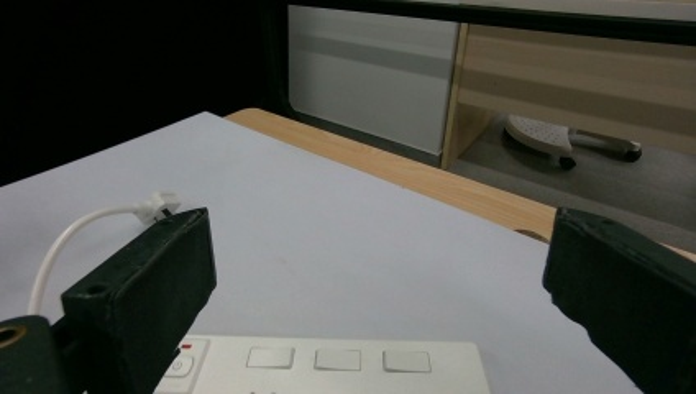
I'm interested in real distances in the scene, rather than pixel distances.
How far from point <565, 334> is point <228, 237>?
0.308 m
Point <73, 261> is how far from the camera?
0.338 m
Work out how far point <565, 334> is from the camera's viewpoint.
0.268 m
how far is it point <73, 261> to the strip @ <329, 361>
0.277 m
